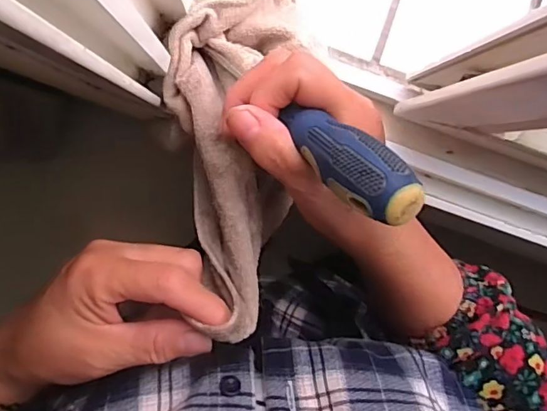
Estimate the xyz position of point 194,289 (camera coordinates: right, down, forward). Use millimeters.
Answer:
(-41, 43, 256)

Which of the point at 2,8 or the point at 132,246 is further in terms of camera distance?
the point at 132,246

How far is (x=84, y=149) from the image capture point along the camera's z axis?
4.446 ft

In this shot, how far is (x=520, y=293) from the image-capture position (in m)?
1.98

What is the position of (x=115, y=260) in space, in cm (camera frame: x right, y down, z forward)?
(-8.4, 2.9, 26.3)

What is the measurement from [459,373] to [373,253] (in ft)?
0.33

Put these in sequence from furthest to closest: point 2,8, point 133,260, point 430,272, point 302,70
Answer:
1. point 430,272
2. point 133,260
3. point 302,70
4. point 2,8

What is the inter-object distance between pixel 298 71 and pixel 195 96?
9.6cm

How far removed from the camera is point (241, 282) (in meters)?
0.28

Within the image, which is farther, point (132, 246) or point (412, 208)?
point (132, 246)

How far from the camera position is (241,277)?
0.909 ft

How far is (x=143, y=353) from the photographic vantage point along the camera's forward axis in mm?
264

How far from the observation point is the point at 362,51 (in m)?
1.73

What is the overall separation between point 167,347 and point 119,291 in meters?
0.04

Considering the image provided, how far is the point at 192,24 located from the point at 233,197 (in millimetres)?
121

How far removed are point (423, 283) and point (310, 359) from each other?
0.09 m

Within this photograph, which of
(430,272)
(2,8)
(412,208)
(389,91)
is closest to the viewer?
(2,8)

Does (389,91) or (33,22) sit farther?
(389,91)

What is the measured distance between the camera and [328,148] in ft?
0.73

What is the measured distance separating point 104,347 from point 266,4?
9.75 inches

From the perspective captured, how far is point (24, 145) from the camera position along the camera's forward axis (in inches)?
45.83

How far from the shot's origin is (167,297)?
252mm

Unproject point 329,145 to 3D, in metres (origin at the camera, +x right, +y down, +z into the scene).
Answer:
(0.025, -0.027, 0.222)
